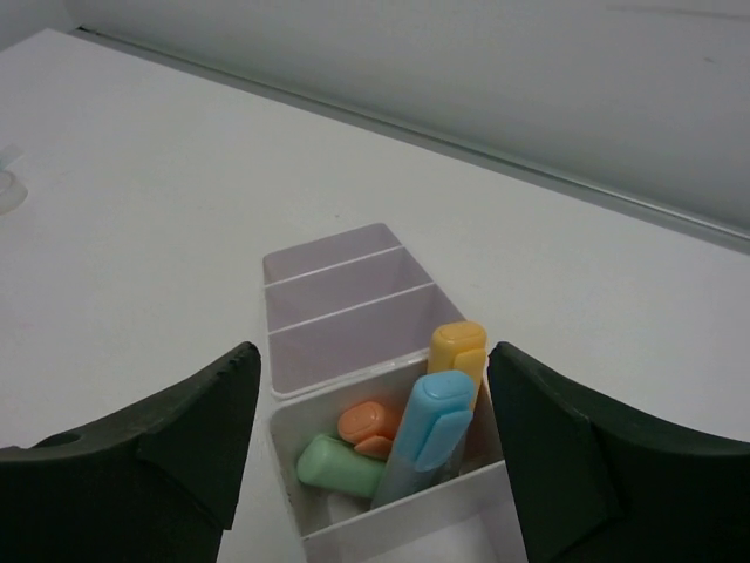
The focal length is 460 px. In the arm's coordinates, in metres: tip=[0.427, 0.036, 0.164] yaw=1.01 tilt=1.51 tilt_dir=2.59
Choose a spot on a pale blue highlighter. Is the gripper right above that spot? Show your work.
Pale blue highlighter: at (438, 413)
Where the gripper would land: (387, 434)
Gap right in the picture ≈ 0.021 m
Gap up in the picture ≈ -0.009 m, ignoring height (the point only appears above the landing spot because of the viewpoint)
Picture right, in the arm's axes = (cos(yaw), sin(yaw)) = (cos(1.01), sin(1.01)) = (0.532, 0.847)
Picture up, in the arm's axes = (-sin(yaw), cos(yaw)) = (-0.847, 0.532)
Move = gap right × picture right + gap up × picture up = 0.021 × (0.532, 0.847) + (-0.009) × (-0.847, 0.532) = (0.019, 0.013) m
Goal = tip + move = (0.427, 0.036) + (0.019, 0.013) = (0.446, 0.049) m
Distance to move = √(0.019² + 0.013²) = 0.023 m
Lined up (within 0.02 m)? 0.023 ≥ 0.02, so no
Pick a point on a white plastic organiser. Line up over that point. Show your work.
White plastic organiser: at (355, 310)
Where the gripper would land: (387, 434)
Gap right in the picture ≈ -0.015 m
Gap up in the picture ≈ 0.066 m
Picture right, in the arm's axes = (cos(yaw), sin(yaw)) = (cos(1.01), sin(1.01)) = (0.532, 0.847)
Picture up, in the arm's axes = (-sin(yaw), cos(yaw)) = (-0.847, 0.532)
Move = gap right × picture right + gap up × picture up = -0.015 × (0.532, 0.847) + 0.066 × (-0.847, 0.532) = (-0.064, 0.022) m
Goal = tip + move = (0.427, 0.036) + (-0.064, 0.022) = (0.363, 0.058) m
Distance to move = √((-0.064)² + 0.022²) = 0.068 m
Already lined up (within 0.02 m)? 0.068 ≥ 0.02, so no
